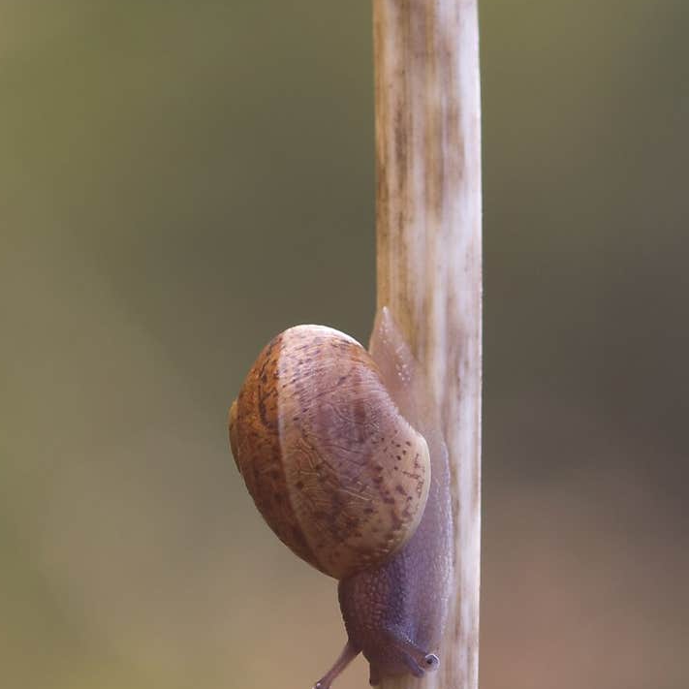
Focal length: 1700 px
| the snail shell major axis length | 0.6 inches |
